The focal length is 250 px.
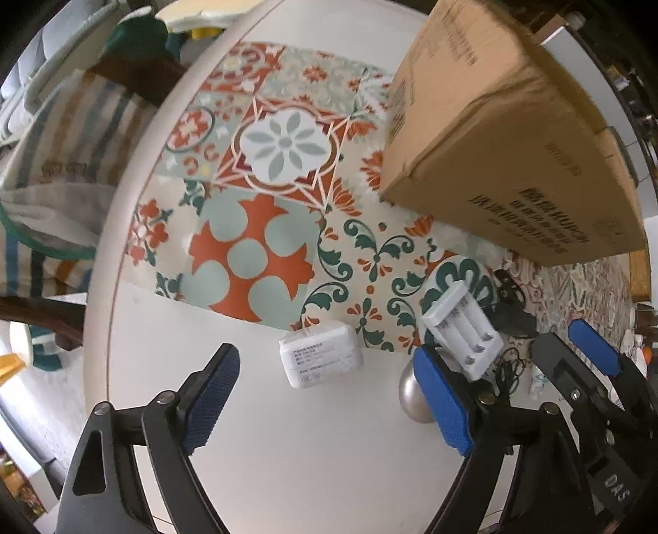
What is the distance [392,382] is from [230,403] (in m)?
0.125

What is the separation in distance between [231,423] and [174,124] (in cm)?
25.8

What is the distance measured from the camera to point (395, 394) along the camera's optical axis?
18.3 cm

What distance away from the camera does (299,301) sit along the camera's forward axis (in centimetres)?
17.5

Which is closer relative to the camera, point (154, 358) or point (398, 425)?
point (154, 358)

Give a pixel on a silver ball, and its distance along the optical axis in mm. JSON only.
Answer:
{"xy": [411, 394], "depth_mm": 162}

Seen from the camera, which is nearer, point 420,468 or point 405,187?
point 405,187

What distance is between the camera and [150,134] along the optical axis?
15.9 cm

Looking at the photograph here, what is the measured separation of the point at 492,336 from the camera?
18.1 cm

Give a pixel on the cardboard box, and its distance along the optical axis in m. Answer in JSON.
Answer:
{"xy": [514, 144], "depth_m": 0.081}

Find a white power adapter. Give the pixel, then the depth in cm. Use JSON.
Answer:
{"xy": [321, 355], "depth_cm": 13.0}

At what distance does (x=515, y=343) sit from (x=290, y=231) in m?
0.252

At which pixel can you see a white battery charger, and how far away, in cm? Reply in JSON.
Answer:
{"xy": [463, 329], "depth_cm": 18.5}

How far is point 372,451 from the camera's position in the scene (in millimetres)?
176

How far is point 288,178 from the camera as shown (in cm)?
18.1

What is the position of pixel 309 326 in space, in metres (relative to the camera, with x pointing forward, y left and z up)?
(0.176, 0.012, -0.033)

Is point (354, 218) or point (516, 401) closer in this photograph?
point (354, 218)

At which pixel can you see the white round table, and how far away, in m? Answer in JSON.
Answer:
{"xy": [288, 452], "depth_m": 0.165}

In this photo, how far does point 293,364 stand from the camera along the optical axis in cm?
12.8

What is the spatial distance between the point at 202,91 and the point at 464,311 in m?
0.315

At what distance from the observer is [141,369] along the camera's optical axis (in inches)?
5.91

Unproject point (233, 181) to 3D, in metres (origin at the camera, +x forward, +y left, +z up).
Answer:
(0.173, 0.071, 0.075)
